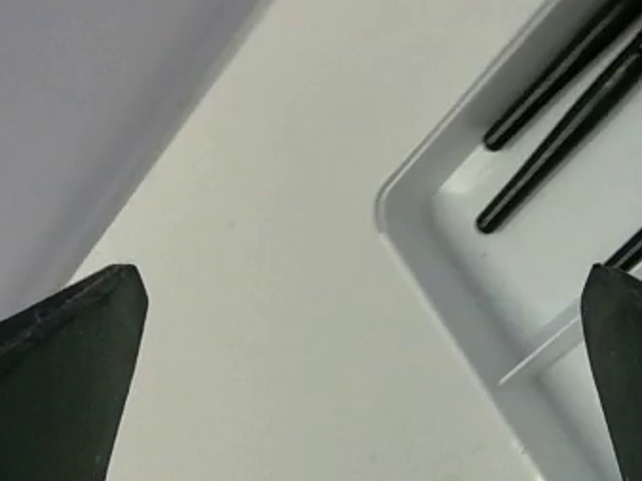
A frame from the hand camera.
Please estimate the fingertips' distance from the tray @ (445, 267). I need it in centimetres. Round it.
22
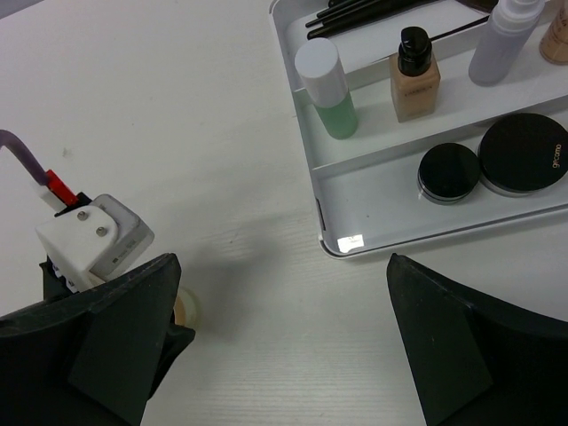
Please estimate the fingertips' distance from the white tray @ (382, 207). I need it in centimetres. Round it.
19
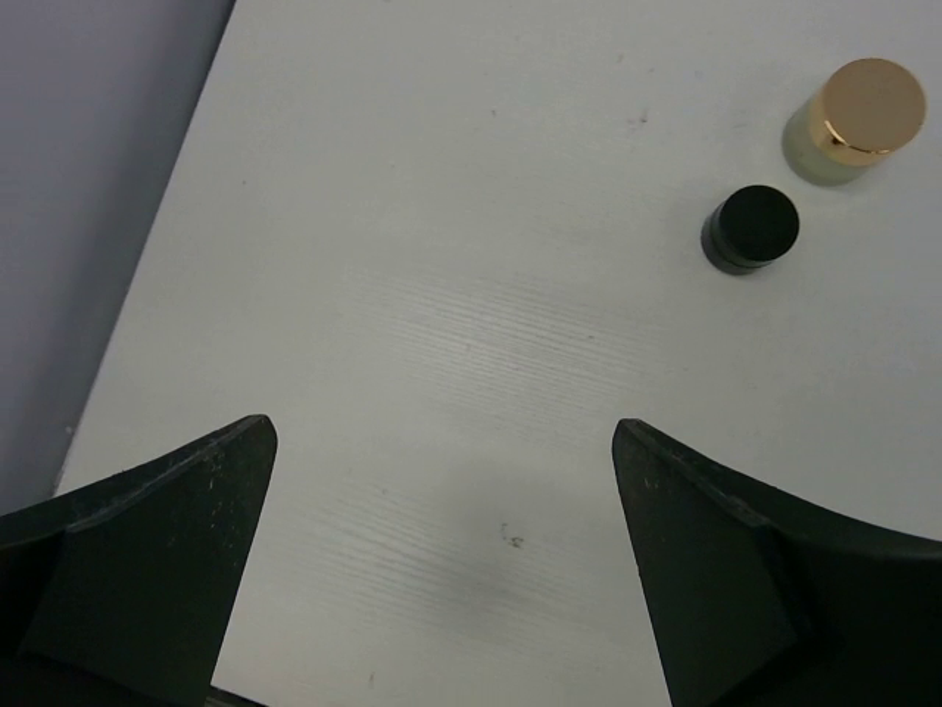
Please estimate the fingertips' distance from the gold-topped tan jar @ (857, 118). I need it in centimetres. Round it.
31
